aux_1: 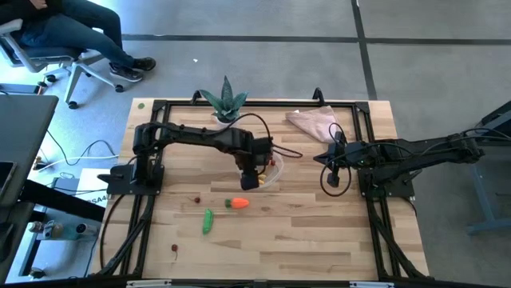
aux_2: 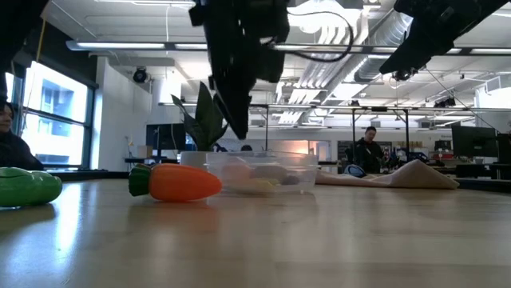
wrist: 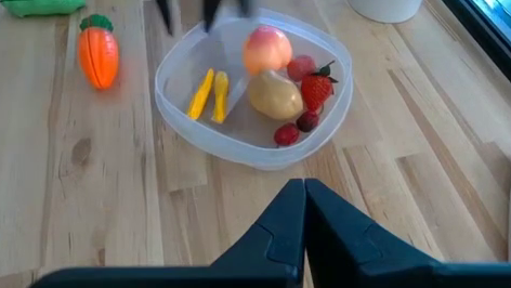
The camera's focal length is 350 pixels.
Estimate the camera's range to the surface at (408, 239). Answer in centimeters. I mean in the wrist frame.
about 30.3 centimeters
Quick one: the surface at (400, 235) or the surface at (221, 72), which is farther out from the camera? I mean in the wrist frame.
the surface at (221, 72)
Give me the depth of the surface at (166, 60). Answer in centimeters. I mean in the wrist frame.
about 36.2 centimeters
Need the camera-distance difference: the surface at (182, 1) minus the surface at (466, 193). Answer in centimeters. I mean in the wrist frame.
about 14.1 centimeters
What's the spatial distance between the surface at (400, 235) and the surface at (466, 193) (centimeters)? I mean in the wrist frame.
about 8.6 centimeters
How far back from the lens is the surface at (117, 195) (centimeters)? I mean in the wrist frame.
about 31.4 centimeters
